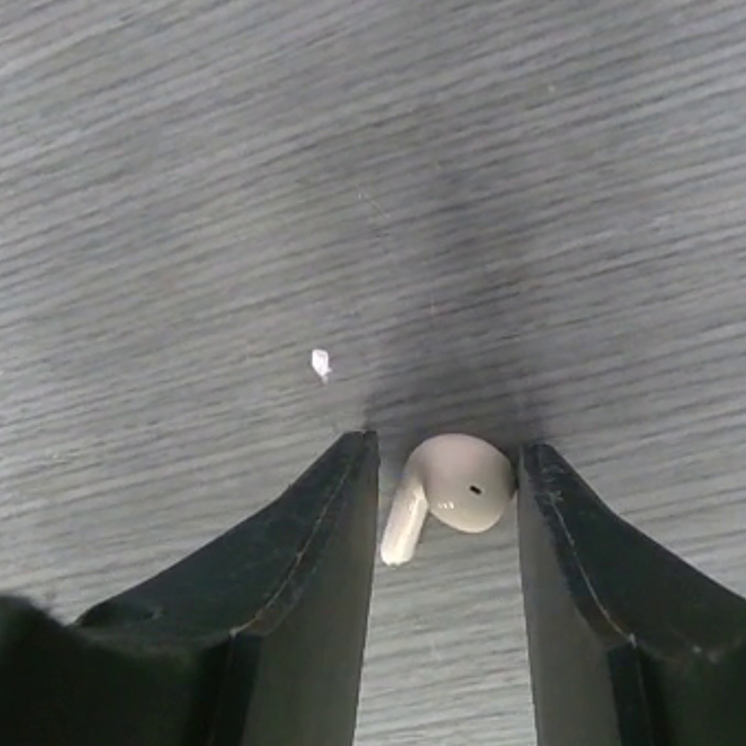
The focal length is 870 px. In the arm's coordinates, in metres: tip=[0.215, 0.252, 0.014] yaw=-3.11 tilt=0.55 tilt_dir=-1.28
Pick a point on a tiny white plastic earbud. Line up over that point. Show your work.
Tiny white plastic earbud: pixel (461, 483)
Going straight down, the gripper lands at: (445, 469)
Gap right in the image ≈ 0.003 m
Gap up in the image ≈ -0.003 m
Image right, in the arm's axes = (cos(yaw), sin(yaw)) = (cos(-3.11), sin(-3.11)) = (-1.000, -0.032)
Image up, in the arm's axes = (-sin(yaw), cos(yaw)) = (0.032, -1.000)
Move = gap right × image right + gap up × image up = 0.003 × (-1.000, -0.032) + (-0.003) × (0.032, -1.000) = (-0.003, 0.003) m
Target = tip + move = (0.215, 0.252) + (-0.003, 0.003) = (0.212, 0.255) m
Distance to move = √((-0.003)² + 0.003²) = 0.004 m
Lined up before the move (within 0.02 m)? 0.004 < 0.02, so yes
